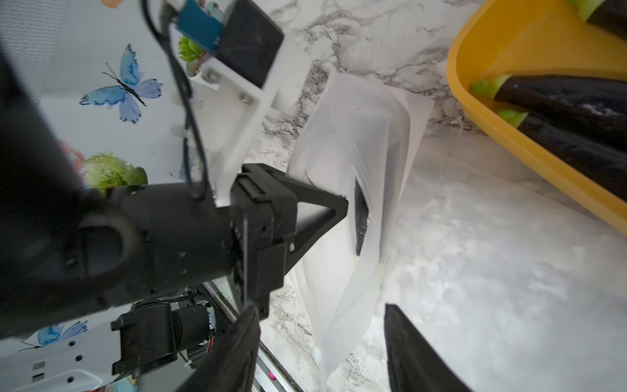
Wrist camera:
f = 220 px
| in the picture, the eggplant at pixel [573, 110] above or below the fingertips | above |
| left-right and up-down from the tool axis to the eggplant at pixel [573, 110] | 20.7 cm right; 6.6 cm up |
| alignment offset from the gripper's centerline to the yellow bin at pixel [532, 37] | 21.7 cm right; 12.2 cm up |
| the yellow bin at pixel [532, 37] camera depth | 22.1 cm |
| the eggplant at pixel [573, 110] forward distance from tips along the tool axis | 12.5 cm |
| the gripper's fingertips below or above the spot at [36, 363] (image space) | above |
